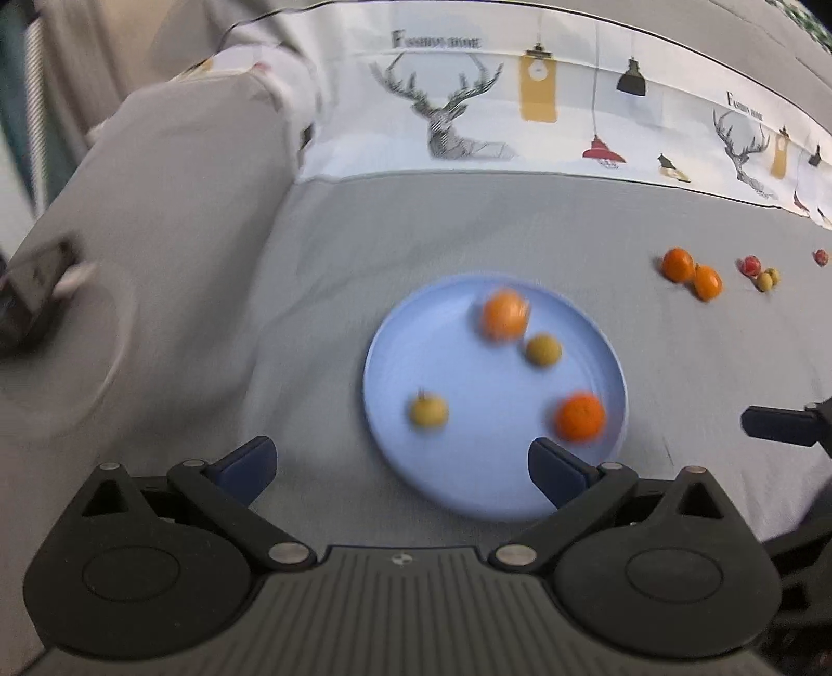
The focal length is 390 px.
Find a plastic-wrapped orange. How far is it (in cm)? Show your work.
Position in the image: (504, 320)
Edges: (505, 289), (505, 340)
Size in the image = 340 − 289 = 51 px
Real size ≈ 4.1 cm
Distance from the camera = focal length × real size / size in the image = 390 × 4.1 / 51 = 31.4 cm
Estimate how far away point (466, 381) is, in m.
0.29
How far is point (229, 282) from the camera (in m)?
0.25
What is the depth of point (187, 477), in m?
0.08
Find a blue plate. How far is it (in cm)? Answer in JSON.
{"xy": [469, 466], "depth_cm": 25.2}
